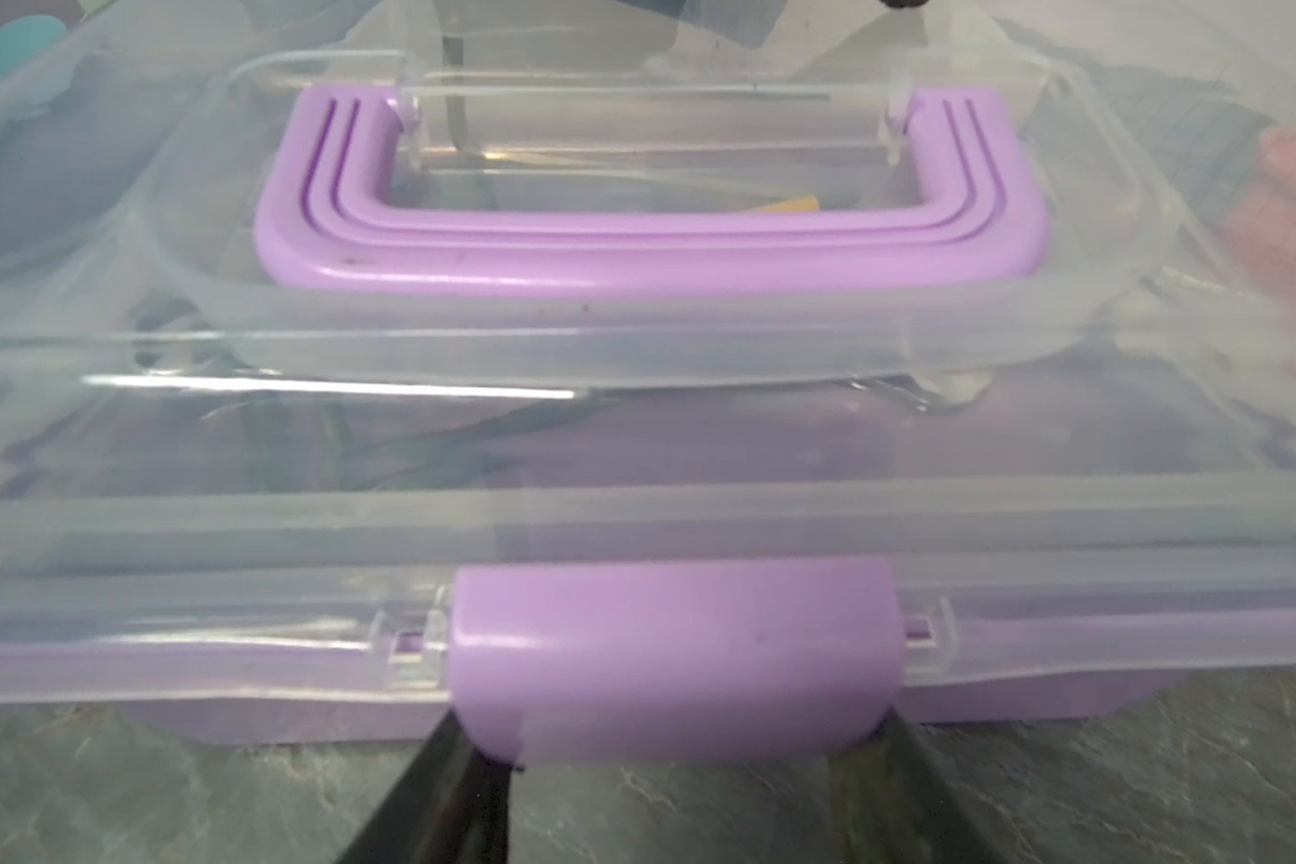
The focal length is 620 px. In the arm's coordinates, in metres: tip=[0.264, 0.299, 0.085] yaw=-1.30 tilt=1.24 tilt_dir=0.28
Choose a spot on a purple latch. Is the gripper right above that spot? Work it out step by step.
Purple latch: pixel (671, 648)
Where the gripper would land: (661, 711)
Error right in the picture: about 0.003 m
Error up in the picture: about -0.006 m, after correcting for the viewing angle (in raw pixels, the point is above the landing spot)
Picture right, in the arm's axes = (cos(yaw), sin(yaw)) = (cos(-1.30), sin(-1.30)) = (0.267, -0.964)
Picture up, in the arm's axes = (-sin(yaw), cos(yaw)) = (0.964, 0.267)
Move = error right * picture right + error up * picture up = 0.003 * (0.267, -0.964) + (-0.006) * (0.964, 0.267) = (-0.005, -0.004) m
Goal = tip + move = (0.264, 0.299) + (-0.005, -0.004) = (0.259, 0.295) m
Distance to move = sqrt((-0.005)^2 + (-0.004)^2) = 0.006 m
Lined up (within 0.02 m)? 0.006 < 0.02, so yes
